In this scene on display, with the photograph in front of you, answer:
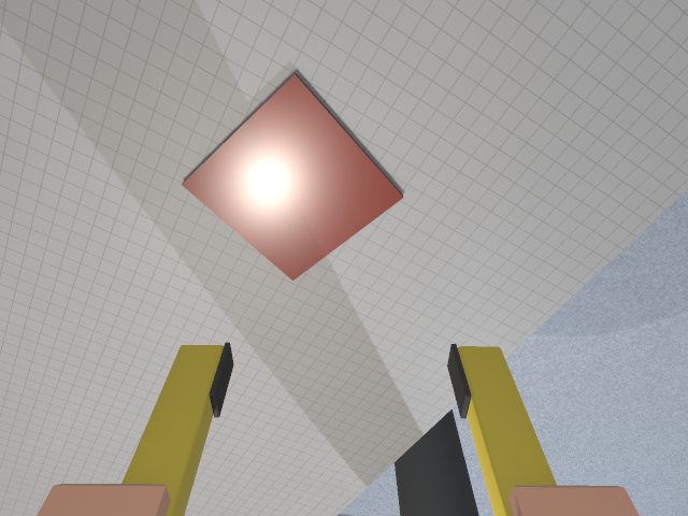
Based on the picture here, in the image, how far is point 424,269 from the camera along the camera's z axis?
325 millimetres

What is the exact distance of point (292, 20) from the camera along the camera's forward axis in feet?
0.783

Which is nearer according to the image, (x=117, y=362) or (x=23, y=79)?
(x=23, y=79)

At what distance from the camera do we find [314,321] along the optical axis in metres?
0.351

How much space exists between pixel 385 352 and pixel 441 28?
236 millimetres

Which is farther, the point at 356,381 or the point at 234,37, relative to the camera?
the point at 356,381

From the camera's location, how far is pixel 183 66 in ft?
0.820

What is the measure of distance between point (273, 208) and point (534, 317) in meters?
0.215

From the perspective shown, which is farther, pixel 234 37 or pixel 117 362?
pixel 117 362

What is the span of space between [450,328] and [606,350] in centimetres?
110.1

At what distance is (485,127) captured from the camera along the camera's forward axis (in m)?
0.270

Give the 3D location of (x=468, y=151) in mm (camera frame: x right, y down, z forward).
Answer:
(76, -65, 278)

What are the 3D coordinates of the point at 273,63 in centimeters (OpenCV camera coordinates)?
(-3.9, -10.6, 25.0)

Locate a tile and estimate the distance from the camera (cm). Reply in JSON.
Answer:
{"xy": [292, 181], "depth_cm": 28.3}

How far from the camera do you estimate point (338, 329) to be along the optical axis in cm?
35.6

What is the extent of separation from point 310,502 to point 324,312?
0.265 m

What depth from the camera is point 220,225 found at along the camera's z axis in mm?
304

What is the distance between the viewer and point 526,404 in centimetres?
135.5
